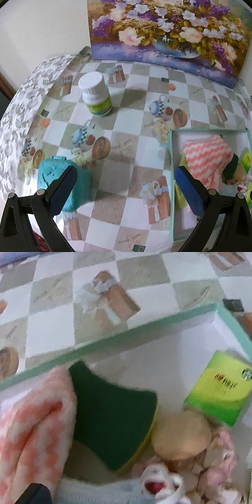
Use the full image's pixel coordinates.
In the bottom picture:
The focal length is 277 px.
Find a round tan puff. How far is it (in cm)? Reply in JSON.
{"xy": [182, 434], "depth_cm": 21.2}
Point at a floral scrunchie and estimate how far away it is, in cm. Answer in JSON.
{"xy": [218, 488], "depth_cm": 20.3}
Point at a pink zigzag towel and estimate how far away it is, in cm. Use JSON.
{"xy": [33, 429], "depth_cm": 18.3}
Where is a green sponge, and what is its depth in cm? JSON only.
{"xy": [114, 416], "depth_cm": 22.1}
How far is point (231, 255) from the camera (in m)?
0.35
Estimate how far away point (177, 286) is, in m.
0.32
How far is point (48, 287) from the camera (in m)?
0.32
